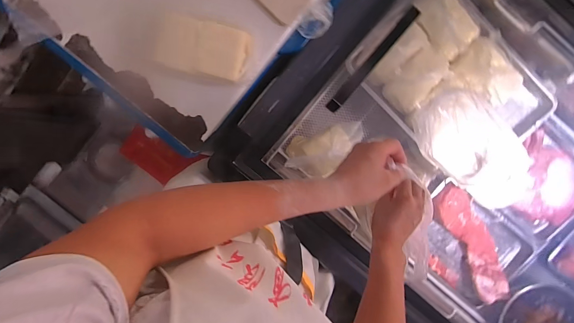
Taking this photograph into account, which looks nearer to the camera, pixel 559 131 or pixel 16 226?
pixel 559 131

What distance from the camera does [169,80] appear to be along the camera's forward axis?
1.897ft

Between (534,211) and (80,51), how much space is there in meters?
1.357

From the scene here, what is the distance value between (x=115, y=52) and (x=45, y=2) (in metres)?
0.157

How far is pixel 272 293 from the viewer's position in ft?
1.148

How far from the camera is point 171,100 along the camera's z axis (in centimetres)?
59.3

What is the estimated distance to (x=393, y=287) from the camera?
20.27 inches

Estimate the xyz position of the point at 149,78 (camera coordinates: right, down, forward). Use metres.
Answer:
(-0.266, -0.161, 0.587)

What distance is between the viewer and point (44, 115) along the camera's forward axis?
1.279 m

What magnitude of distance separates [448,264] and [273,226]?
788 mm

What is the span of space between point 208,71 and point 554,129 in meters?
1.128

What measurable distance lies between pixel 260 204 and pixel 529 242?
3.715 ft

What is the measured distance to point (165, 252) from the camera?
33.7 centimetres

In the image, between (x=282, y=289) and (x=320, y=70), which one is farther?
(x=320, y=70)

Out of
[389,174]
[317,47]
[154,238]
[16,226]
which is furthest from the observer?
[16,226]

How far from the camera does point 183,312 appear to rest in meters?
0.243

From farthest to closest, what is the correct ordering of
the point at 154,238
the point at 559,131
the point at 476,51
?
the point at 559,131 → the point at 476,51 → the point at 154,238

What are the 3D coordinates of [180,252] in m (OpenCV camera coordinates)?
(-0.123, 0.106, 0.351)

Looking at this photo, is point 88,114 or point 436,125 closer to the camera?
point 436,125

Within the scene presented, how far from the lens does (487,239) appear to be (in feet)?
3.433

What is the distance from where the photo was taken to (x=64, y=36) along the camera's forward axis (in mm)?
587

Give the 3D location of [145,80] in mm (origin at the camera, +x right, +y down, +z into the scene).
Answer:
(-274, -157, 587)

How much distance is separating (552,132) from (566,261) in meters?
0.456
